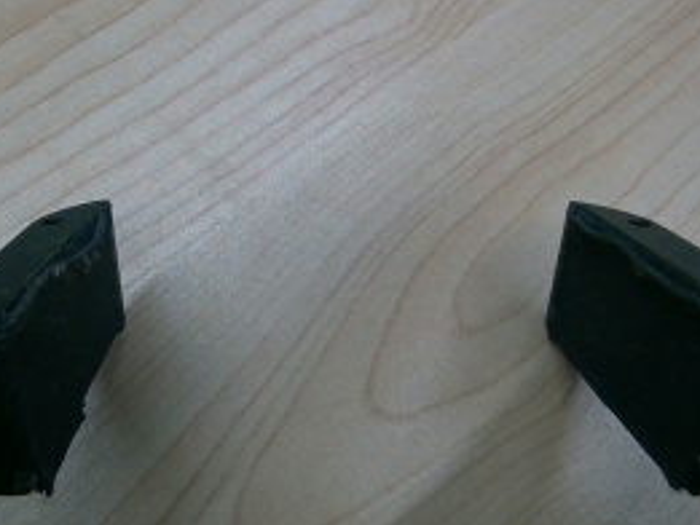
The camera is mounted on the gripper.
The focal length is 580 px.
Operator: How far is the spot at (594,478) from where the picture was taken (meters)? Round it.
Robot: About 0.10 m.
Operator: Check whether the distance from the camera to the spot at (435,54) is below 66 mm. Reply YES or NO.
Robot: NO
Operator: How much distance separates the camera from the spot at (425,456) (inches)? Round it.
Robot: 4 in, roughly.
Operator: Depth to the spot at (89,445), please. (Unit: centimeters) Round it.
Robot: Roughly 9 cm from the viewpoint.
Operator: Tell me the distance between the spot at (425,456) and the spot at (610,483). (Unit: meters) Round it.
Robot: Looks like 0.03 m.
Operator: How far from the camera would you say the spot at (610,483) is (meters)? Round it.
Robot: It's roughly 0.10 m from the lens.
